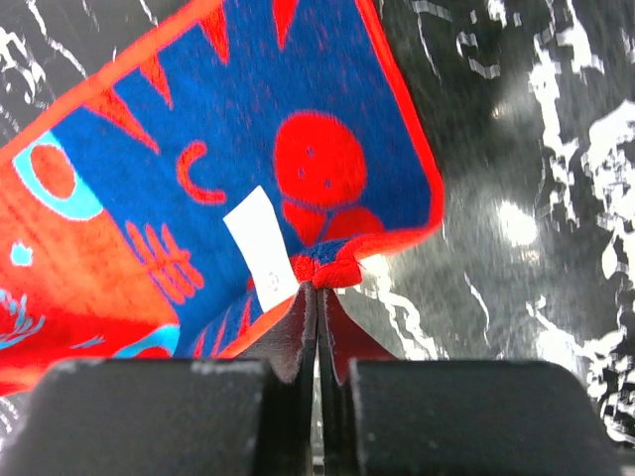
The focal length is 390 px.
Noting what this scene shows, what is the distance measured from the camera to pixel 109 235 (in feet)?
1.004

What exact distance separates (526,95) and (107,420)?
7.81 inches

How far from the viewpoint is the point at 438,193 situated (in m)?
0.209

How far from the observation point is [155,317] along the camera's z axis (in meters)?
0.335

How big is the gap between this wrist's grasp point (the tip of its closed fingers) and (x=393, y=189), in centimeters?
9.2

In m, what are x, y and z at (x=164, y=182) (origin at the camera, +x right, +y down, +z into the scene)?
(-0.107, -0.040, 0.264)

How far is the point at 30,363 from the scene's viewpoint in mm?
358

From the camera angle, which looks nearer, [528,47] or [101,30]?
[528,47]

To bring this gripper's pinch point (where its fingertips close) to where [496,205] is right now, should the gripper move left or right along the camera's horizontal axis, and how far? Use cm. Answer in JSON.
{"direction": "right", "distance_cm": 9.3}

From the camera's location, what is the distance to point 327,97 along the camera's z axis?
0.204m

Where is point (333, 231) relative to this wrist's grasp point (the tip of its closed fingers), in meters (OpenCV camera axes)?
(0.009, -0.026, 0.089)

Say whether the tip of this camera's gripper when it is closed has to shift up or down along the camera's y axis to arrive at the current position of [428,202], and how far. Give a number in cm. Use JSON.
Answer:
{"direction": "up", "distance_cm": 4.1}

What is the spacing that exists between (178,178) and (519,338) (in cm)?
23.9

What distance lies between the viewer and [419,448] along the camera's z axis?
0.033 m

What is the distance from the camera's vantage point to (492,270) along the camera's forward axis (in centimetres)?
21.9

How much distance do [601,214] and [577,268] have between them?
3.1cm

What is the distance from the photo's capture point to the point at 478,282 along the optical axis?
0.225 meters

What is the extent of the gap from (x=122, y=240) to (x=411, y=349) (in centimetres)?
23.3

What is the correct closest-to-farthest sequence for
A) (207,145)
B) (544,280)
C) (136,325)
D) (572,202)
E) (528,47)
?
(528,47) < (572,202) < (544,280) < (207,145) < (136,325)

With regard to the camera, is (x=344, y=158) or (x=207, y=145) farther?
(x=207, y=145)

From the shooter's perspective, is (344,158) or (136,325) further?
(136,325)

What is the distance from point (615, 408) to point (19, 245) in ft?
1.441

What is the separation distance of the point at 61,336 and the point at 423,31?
0.414 meters

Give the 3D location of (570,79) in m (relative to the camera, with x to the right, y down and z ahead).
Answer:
(0.108, -0.071, 0.167)

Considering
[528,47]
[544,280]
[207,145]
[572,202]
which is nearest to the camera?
[528,47]

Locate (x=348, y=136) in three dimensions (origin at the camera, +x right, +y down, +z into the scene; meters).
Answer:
(0.015, -0.057, 0.209)

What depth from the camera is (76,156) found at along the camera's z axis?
279mm
